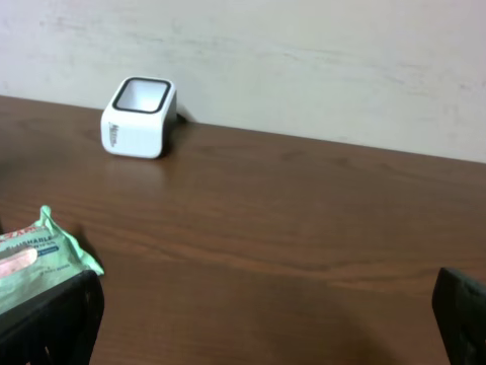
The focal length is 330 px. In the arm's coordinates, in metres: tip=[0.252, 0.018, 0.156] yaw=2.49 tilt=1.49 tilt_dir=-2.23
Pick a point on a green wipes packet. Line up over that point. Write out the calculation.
Green wipes packet: at (4, 270)
Spot straight below the gripper: below the picture
Gap right in the picture ≈ -0.188 m
Gap up in the picture ≈ 0.114 m
Picture right, in the arm's axes = (cos(yaw), sin(yaw)) = (cos(2.49), sin(2.49)) = (-0.795, 0.606)
Picture up, in the arm's axes = (-sin(yaw), cos(yaw)) = (-0.606, -0.795)
Move = gap right × picture right + gap up × picture up = -0.188 × (-0.795, 0.606) + 0.114 × (-0.606, -0.795) = (0.080, -0.205) m
Goal = tip + move = (0.252, 0.018) + (0.080, -0.205) = (0.332, -0.187) m
Length of the move = √(0.080² + (-0.205)²) = 0.220 m
Already lined up (within 0.02 m)? 0.220 ≥ 0.02, so no
